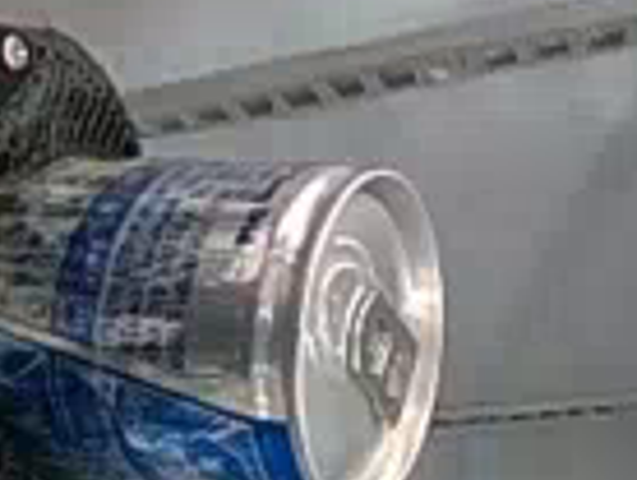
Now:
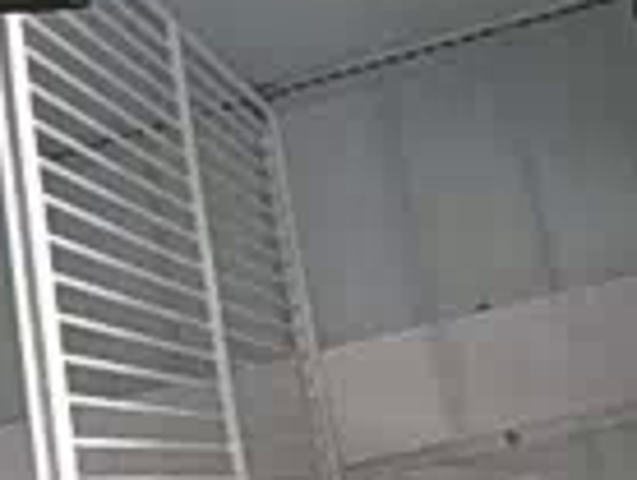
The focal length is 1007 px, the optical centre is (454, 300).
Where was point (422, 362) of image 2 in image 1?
out of view
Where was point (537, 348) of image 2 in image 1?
out of view
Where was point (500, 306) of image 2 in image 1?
out of view
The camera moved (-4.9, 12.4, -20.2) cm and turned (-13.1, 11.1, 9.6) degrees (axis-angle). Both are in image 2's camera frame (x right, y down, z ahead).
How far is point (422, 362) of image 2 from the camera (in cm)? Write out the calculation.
Same point in image 1: out of view, so can't triangulate
Depth by eye ~ 70.2 cm
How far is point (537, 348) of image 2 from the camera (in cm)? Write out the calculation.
Same point in image 1: out of view, so can't triangulate
Depth by eye ~ 68.8 cm
